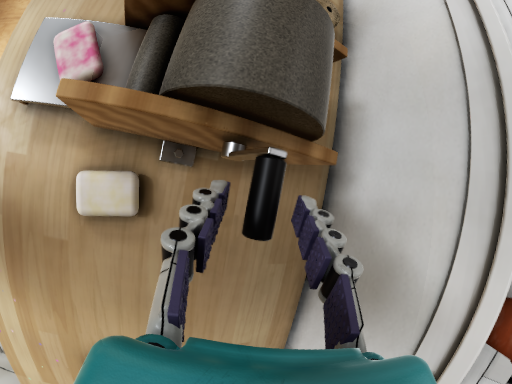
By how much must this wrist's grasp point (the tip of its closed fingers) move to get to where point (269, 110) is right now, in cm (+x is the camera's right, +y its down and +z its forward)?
(0.7, -7.9, 2.1)

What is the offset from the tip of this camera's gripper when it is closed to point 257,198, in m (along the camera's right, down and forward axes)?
(-0.003, -0.010, -0.002)

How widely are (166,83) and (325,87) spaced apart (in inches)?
5.29

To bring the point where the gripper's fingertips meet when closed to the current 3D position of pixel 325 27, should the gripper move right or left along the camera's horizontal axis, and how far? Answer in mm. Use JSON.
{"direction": "right", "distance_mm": 60}

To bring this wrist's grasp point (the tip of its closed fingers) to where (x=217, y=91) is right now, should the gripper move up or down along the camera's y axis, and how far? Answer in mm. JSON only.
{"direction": "up", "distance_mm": 85}

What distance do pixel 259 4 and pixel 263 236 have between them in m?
0.177

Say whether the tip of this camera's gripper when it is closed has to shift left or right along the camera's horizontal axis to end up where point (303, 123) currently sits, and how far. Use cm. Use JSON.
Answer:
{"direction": "right", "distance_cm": 3.7}

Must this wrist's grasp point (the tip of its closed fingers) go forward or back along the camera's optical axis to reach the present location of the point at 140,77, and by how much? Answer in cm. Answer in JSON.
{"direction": "forward", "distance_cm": 4.6}

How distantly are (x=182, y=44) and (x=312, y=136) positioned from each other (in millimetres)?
153

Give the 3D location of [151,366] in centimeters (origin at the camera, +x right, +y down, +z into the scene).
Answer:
(-1.9, 3.1, 2.9)

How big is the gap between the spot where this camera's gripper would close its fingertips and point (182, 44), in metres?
0.153

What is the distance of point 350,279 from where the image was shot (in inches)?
3.38

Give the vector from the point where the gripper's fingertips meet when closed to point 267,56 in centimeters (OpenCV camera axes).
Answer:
(0.4, -10.9, -1.1)

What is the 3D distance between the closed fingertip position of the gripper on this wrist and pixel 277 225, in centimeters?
25.5

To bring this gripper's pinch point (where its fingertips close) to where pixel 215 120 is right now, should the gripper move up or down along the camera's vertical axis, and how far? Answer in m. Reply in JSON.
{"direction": "up", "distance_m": 0.072}

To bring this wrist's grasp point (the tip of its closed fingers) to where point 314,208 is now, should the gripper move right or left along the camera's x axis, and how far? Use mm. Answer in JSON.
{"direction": "right", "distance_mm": 34}

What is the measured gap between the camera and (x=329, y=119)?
0.429m

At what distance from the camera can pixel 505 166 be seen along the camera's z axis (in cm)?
15.0

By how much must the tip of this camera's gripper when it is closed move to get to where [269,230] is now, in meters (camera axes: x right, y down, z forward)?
(0.005, 0.011, 0.001)

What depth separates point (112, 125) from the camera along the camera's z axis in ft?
0.727
